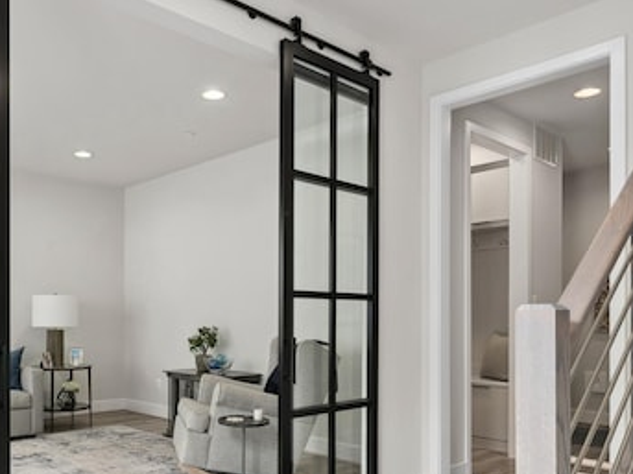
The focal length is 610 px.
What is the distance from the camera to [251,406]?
13.1 ft

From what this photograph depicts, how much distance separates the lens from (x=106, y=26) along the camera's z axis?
10.9ft

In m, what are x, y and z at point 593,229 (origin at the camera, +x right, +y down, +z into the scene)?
(2.80, -0.04, 6.91)

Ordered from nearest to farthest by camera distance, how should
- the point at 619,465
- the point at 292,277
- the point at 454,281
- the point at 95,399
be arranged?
the point at 619,465 → the point at 292,277 → the point at 454,281 → the point at 95,399

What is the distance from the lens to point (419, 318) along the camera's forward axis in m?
4.00

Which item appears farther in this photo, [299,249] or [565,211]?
[565,211]

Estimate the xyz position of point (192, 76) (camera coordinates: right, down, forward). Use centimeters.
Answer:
(-83, -106, 411)

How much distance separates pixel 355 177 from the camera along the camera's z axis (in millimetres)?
3631

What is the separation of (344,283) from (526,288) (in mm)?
2364

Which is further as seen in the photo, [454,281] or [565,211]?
[565,211]

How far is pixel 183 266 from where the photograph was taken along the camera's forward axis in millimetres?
6701

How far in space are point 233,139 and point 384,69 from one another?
2210 mm

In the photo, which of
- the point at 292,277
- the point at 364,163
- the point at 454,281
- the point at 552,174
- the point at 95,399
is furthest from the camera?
the point at 95,399

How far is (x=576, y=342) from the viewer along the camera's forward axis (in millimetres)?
1288

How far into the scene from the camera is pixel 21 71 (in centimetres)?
385

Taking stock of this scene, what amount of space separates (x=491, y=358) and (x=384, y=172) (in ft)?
9.22

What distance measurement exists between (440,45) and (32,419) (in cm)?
463

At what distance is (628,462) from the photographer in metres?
1.69

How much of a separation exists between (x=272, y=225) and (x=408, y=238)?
2.13 metres

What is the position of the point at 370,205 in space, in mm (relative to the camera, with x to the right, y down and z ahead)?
(293, -173, 3691)

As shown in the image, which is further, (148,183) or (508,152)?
(148,183)

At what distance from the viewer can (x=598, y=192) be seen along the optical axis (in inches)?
275

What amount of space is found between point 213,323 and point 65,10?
3.84 meters
